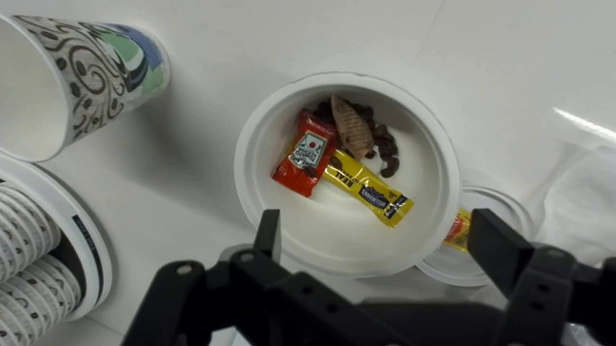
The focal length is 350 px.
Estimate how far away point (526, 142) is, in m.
0.238
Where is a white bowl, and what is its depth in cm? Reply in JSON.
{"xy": [346, 266], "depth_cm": 25.5}
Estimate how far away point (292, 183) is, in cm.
27.0
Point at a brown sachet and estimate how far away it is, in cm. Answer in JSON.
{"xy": [352, 128], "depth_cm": 24.0}
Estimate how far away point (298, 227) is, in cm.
27.4
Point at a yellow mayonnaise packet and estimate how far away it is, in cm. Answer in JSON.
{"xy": [370, 189], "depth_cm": 25.8}
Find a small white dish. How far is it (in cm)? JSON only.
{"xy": [505, 202], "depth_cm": 25.2}
